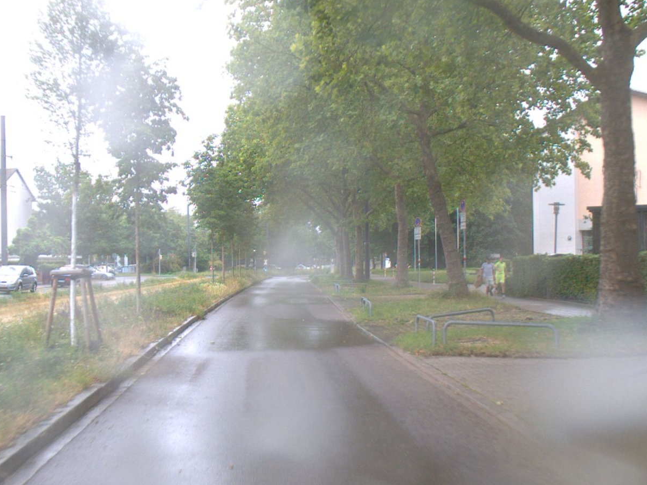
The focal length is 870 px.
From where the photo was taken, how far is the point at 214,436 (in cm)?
769

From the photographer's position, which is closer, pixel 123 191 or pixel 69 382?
pixel 69 382

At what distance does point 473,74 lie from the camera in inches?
794

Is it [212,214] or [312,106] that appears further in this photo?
[212,214]

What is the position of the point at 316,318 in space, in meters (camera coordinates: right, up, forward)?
(-0.20, -2.06, 24.65)

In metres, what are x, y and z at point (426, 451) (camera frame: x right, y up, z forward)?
(0.84, -1.63, 7.12)

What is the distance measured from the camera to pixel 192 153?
134 feet

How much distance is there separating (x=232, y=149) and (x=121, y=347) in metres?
44.0

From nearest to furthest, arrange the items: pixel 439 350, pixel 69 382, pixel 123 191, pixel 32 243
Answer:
pixel 69 382 → pixel 439 350 → pixel 123 191 → pixel 32 243

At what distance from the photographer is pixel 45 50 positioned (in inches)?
516

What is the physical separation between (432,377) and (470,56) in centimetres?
873

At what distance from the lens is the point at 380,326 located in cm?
2141

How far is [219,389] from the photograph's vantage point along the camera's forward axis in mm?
10555

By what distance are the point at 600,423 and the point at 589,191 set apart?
7269 centimetres

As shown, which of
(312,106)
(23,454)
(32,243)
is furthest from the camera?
(32,243)

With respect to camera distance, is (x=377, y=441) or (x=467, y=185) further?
(x=467, y=185)

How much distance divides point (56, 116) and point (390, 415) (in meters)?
6.96

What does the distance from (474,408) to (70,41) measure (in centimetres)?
772

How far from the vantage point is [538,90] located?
25814 mm

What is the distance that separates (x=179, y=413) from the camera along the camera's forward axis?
29.3 feet

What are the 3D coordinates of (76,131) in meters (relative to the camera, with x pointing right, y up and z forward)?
(-3.70, 1.59, 12.88)

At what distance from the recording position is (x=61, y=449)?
23.1ft

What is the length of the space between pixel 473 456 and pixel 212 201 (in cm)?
3465
